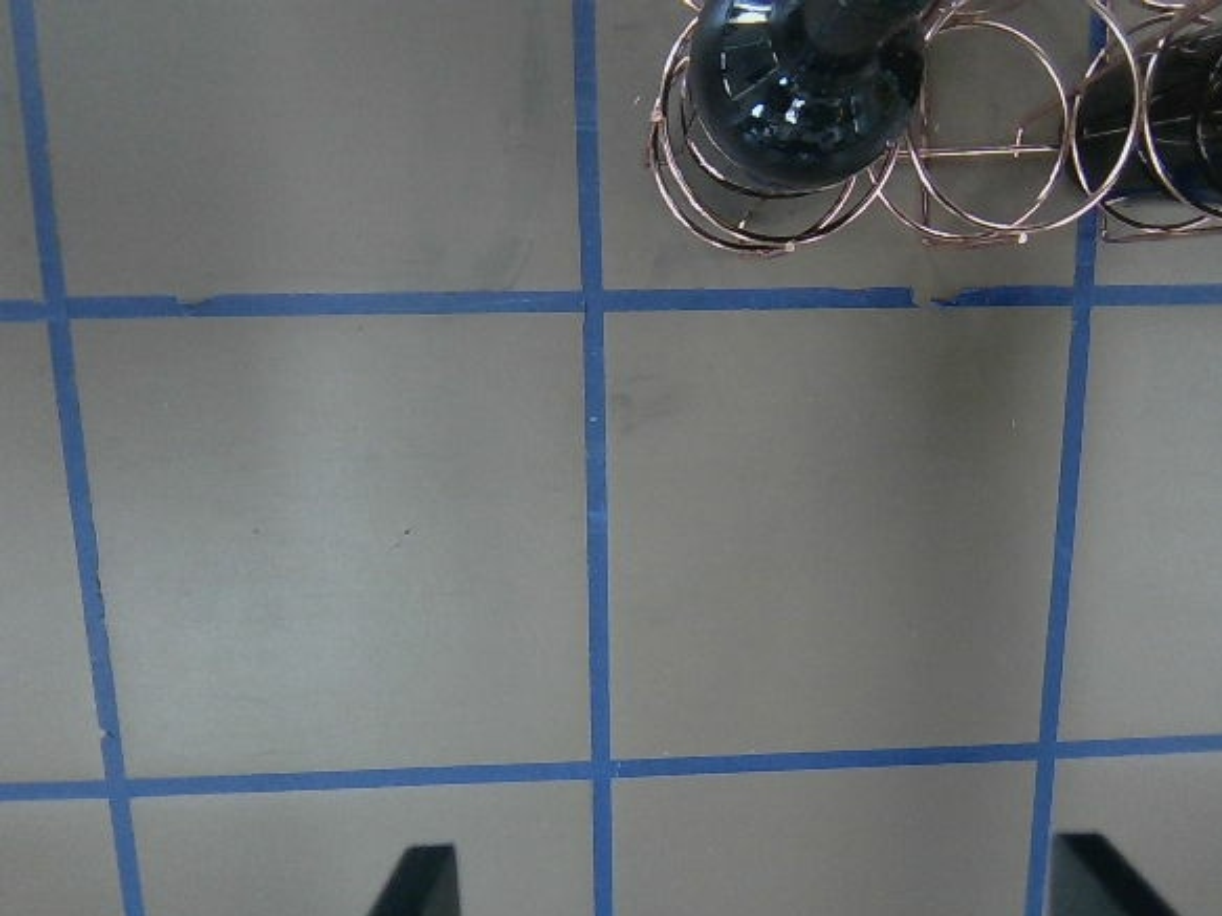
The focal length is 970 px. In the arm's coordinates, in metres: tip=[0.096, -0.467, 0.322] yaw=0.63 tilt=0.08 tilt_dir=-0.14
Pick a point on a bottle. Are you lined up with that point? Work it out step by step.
Bottle: pixel (803, 84)
Going straight down, the gripper lands at: (662, 524)
Error right in the image ≈ 0.033 m
Error up in the image ≈ 0.155 m
Image right, in the arm's axes = (cos(yaw), sin(yaw)) = (cos(0.63), sin(0.63)) = (0.808, 0.589)
Image up, in the arm's axes = (-sin(yaw), cos(yaw)) = (-0.589, 0.808)
Move = error right × image right + error up × image up = 0.033 × (0.808, 0.589) + 0.155 × (-0.589, 0.808) = (-0.065, 0.145) m
Target = tip + move = (0.096, -0.467) + (-0.065, 0.145) = (0.031, -0.322) m
Length of the move = √((-0.065)² + 0.145²) = 0.159 m
Lined up (within 0.02 m)? 0.159 ≥ 0.02, so no
